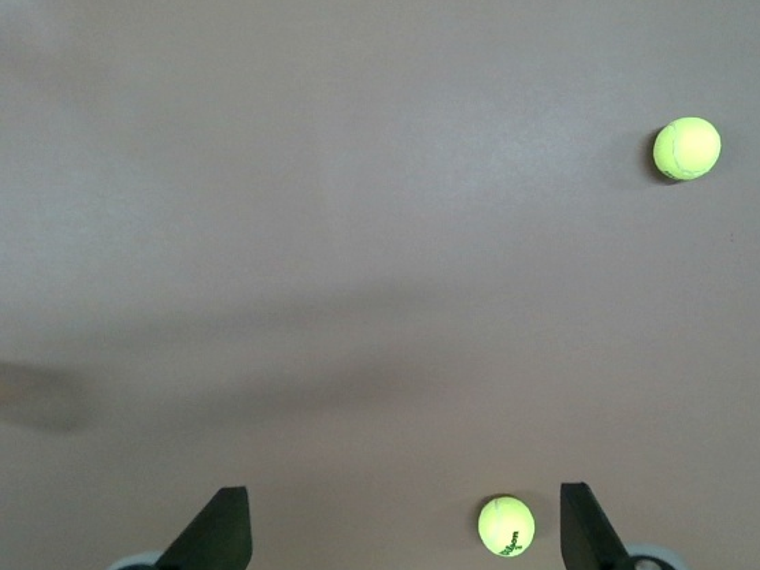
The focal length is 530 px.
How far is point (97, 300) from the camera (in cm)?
62.9
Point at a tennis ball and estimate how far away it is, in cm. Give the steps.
Location: (688, 141)
Endpoints: (665, 127), (709, 170)
Size in pixels = sqrt((709 - 665)^2 + (170 - 127)^2) = 62 px
Actual size ≈ 6.6 cm
Distance = focal length * actual size / size in pixels = 530 * 6.6 / 62 = 56.4 cm
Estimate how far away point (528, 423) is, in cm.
66.3
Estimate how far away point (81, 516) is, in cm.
67.7
